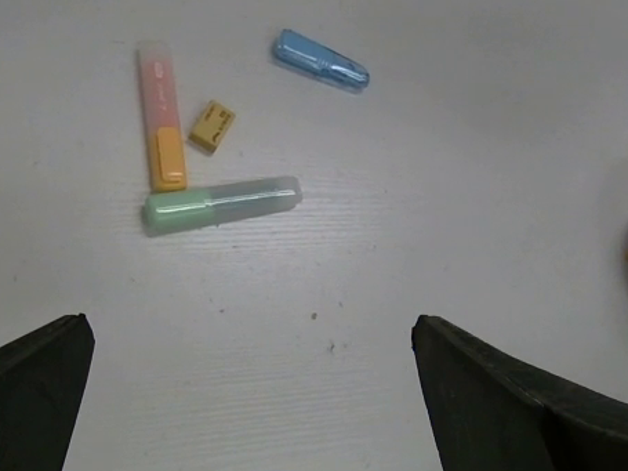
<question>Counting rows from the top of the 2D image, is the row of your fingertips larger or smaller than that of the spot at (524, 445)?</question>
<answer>The row number is smaller for the fingertips.</answer>
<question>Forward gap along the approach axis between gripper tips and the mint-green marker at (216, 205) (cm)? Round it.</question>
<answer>19 centimeters along the approach axis.</answer>
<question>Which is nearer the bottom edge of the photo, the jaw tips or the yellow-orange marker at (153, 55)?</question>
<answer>The jaw tips are closer to the bottom edge than the yellow-orange marker at (153, 55).</answer>
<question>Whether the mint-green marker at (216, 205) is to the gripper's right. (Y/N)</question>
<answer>N</answer>
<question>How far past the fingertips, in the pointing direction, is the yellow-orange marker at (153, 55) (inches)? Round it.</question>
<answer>Looks like 11 inches.</answer>
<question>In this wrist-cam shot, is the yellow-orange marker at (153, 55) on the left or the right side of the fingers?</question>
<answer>Left, I think.</answer>
